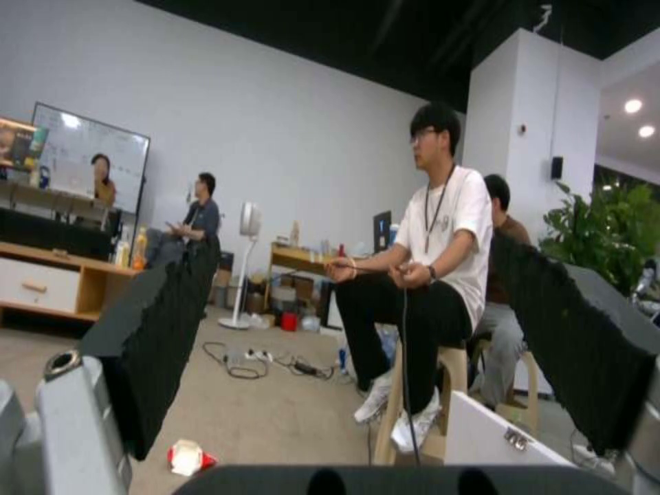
Between point (433, 366) and point (353, 188), the greater distance from the camera belongs to point (353, 188).
With point (102, 164) set to zero depth, point (400, 35) sits at 2.0 metres.
As the crow flies, point (114, 141) to point (353, 188) is 3.6 metres.
Point (362, 211) has a depth from the camera of 5.6 metres.
From the lens, point (287, 176) is about 5.4 metres away.
Point (400, 35) and point (362, 211) sit about 2.4 metres from each other.
As the crow flies, point (287, 176) to point (433, 366) is 4.4 metres.
Along the camera's viewing axis, point (114, 141) is 4.8 metres out.
